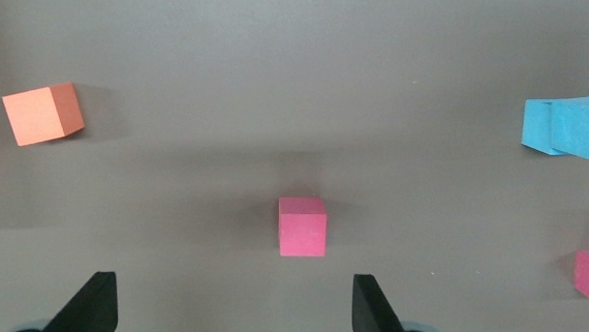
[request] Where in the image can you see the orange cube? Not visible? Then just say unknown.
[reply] (x=41, y=114)
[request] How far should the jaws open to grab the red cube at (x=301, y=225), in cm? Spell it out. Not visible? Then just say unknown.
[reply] Six centimetres
